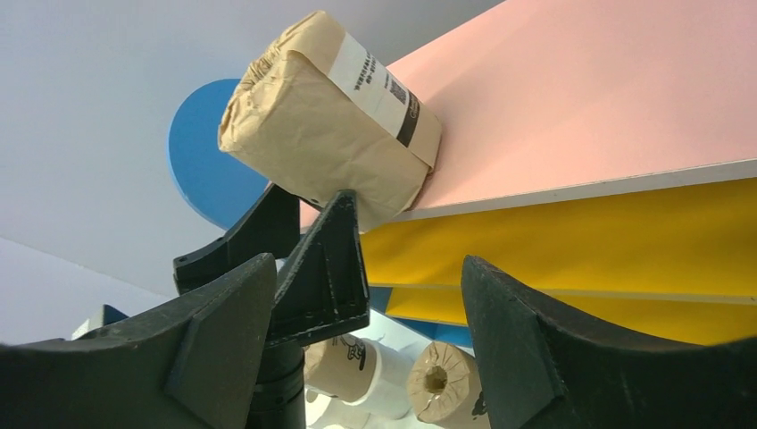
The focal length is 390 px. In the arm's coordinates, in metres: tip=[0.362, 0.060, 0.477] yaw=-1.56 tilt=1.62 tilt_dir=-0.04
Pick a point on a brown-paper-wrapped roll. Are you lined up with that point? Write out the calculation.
Brown-paper-wrapped roll: at (327, 125)
Where the gripper would land if lowered straight down: (468, 325)
Offset right in the picture ~ -0.020 m
Offset up in the picture ~ 0.099 m
Picture right, in the arm's axes = (cos(yaw), sin(yaw)) = (cos(-1.56), sin(-1.56)) = (0.011, -1.000)
Picture up, in the arm's axes = (-sin(yaw), cos(yaw)) = (1.000, 0.011)
Move = offset right * picture right + offset up * picture up = -0.020 * (0.011, -1.000) + 0.099 * (1.000, 0.011) = (0.099, 0.021) m
Goal = tip + move = (0.362, 0.060) + (0.099, 0.021) = (0.461, 0.081) m
Distance to move = sqrt(0.099**2 + 0.021**2) = 0.101 m
Lined up (within 0.02 m)? 0.101 >= 0.02, so no
